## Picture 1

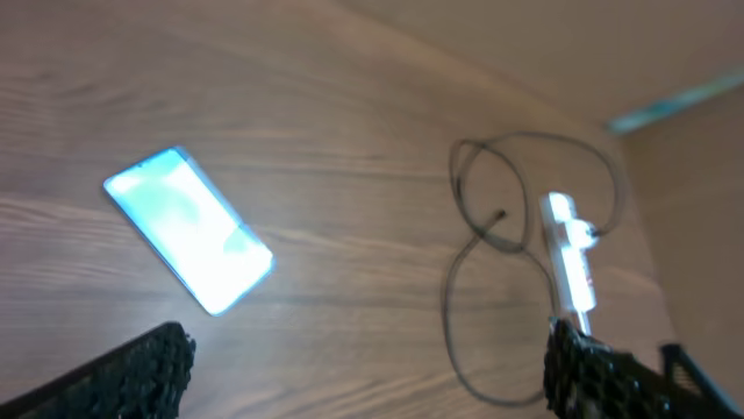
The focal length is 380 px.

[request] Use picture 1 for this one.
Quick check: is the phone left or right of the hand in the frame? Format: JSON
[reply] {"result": "left"}
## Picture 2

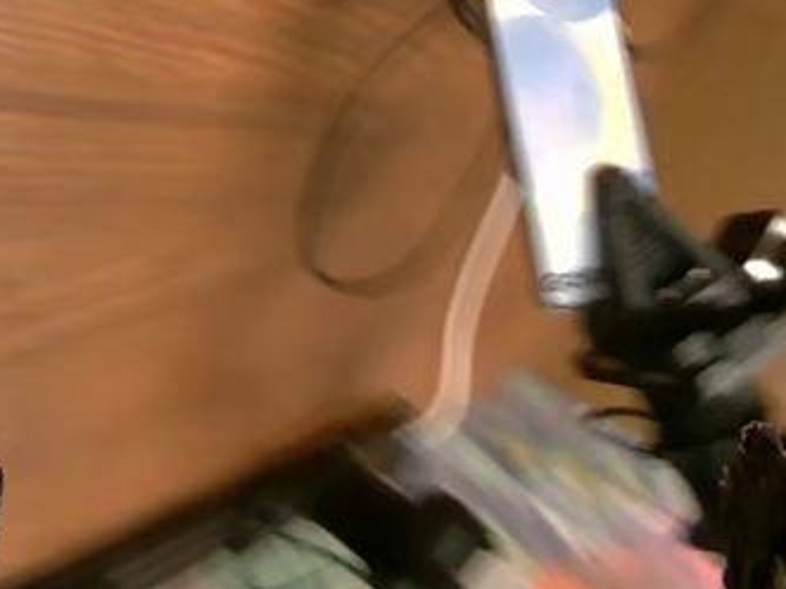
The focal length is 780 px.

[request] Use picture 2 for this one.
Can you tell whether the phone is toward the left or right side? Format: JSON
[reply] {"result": "right"}
